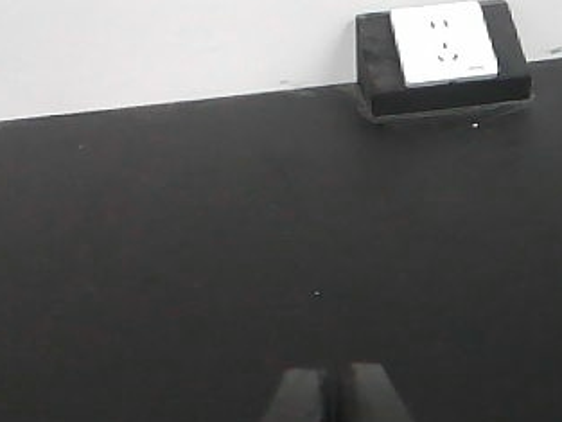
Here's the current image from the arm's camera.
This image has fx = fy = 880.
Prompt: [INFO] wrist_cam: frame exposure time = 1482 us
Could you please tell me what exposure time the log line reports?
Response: The log line reports an exposure time of 1482 us.

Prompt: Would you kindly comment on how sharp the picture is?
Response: Rather soft and low resolution

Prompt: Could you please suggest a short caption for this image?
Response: Gripper above a bare dark surface

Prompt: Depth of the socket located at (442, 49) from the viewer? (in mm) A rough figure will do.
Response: 794

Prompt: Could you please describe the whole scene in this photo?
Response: A dark, nearly empty surface fills most of the view, with a pale wall or panel behind it. A white power outlet in a slanted black housing sits at the upper right, and a few tiny light specks dot the surface. Two blurry grey gripper fingertips show at the bottom edge.

